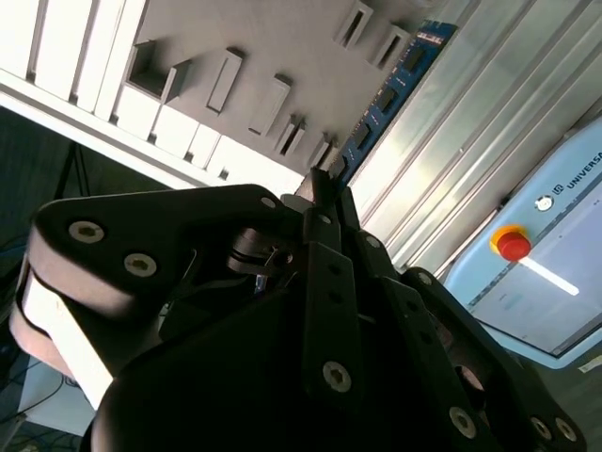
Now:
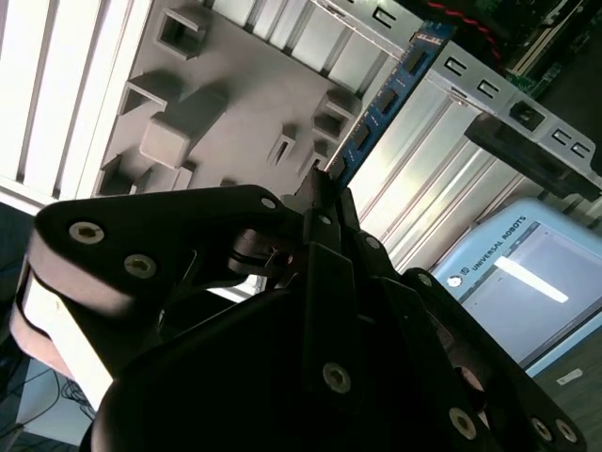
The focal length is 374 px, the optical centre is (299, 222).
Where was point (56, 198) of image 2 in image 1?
[74, 105]
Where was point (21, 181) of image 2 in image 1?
[31, 80]
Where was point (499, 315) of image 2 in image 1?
[587, 251]
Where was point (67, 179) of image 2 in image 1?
[87, 78]
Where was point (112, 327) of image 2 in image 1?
on the gripper
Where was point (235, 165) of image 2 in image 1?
[292, 54]
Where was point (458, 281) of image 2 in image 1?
[548, 203]
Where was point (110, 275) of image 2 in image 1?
on the gripper
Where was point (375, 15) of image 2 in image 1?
out of view
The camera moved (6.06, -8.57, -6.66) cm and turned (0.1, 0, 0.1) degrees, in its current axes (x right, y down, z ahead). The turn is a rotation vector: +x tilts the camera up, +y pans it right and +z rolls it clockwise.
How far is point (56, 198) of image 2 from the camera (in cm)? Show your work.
In image 1: (74, 105)
Lens distortion: small
Corrected for the turn = (74, 105) rotated by (-0.1, 0, -0.1) degrees = (74, 106)
Disparity in y = 106 - 198 = -92 px
Pixels from centre = 106 - 222 = -116 px
Depth = (focal length · move down - pixels from centre · move ahead) / disparity = (374 · (-8.57) - (-116) · (-6.66)) / (-92) = (-3205.18 - 772.56) / (-92) = -3977.74 / (-92) = 43.2 cm
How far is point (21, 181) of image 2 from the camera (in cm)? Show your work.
In image 1: (31, 80)
Lens distortion: small
Corrected for the turn = (31, 80) rotated by (-0.1, 0, -0.1) degrees = (31, 81)
Disparity in y = 81 - 181 = -100 px
Pixels from centre = 81 - 222 = -141 px
Depth = (focal length · move down - pixels from centre · move ahead) / disparity = (374 · (-8.57) - (-141) · (-6.66)) / (-100) = (-3205.18 - 939.06) / (-100) = -4144.24 / (-100) = 41.4 cm
